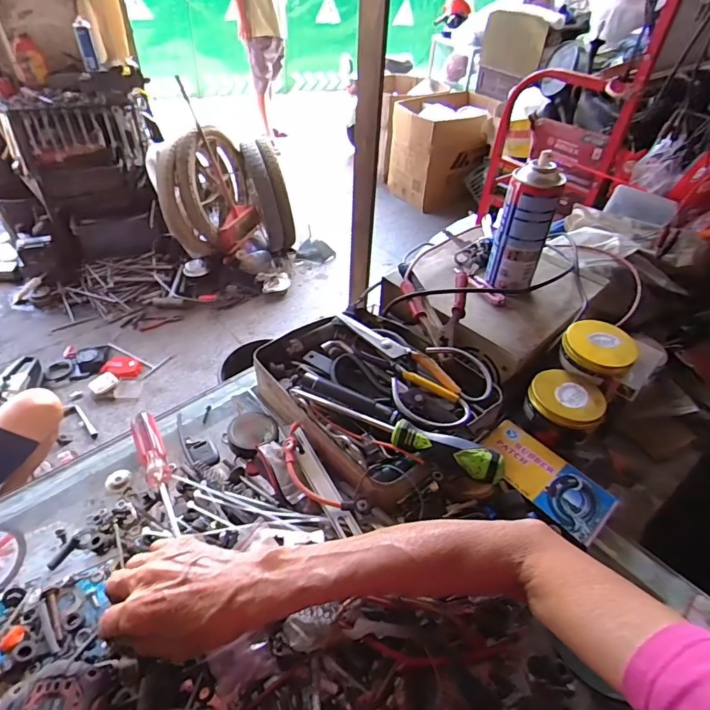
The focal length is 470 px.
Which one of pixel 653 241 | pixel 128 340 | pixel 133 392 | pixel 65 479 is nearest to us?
pixel 65 479

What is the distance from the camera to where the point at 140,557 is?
37.2 centimetres

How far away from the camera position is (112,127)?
222.3 cm

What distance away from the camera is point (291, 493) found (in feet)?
1.53

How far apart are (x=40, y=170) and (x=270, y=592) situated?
2.60 metres

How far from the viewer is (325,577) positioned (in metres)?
0.34

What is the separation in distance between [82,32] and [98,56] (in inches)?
6.88

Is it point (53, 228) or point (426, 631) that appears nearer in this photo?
point (426, 631)

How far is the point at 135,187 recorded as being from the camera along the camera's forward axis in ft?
8.09

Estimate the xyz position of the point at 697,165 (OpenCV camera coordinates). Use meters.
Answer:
(0.682, -0.377, 0.925)

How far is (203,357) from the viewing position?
2107mm

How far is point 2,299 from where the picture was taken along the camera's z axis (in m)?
2.33

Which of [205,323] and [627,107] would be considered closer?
[627,107]

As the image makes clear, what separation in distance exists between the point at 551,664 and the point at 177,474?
390mm

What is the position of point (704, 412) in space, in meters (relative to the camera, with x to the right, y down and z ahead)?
(0.569, 0.094, 0.758)

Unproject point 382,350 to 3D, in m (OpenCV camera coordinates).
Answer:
(0.032, -0.005, 0.543)

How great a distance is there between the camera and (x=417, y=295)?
0.61m

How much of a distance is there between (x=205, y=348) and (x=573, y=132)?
5.514ft

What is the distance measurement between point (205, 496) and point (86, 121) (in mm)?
2339

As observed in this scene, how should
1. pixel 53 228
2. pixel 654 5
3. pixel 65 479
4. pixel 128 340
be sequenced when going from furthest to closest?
pixel 53 228 → pixel 128 340 → pixel 654 5 → pixel 65 479

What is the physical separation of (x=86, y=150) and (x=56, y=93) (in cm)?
27.7

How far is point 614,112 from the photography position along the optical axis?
3.670ft

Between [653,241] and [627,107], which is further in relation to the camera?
[627,107]
